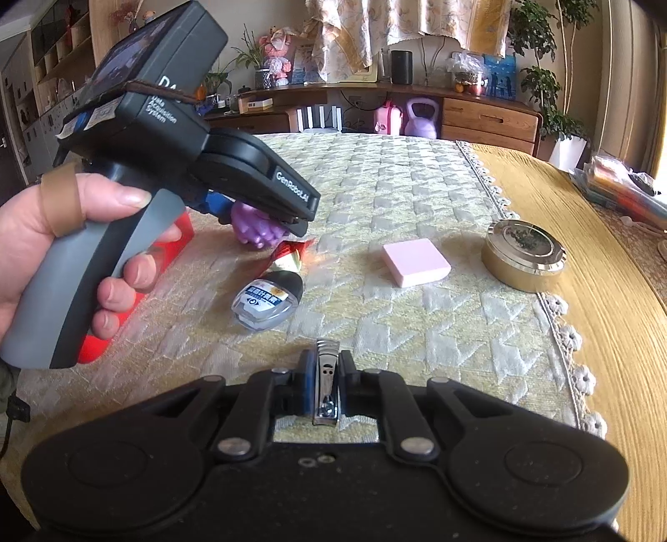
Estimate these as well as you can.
The round gold tin at 523,254 is less than 0.1m from camera, true? (Y/N)
N.
The flat pink square block at 416,262 is less than 0.1m from camera, true? (Y/N)
N.
The shiny metal nail clipper at 326,383 is less than 0.2m from camera, true? (Y/N)
Y.
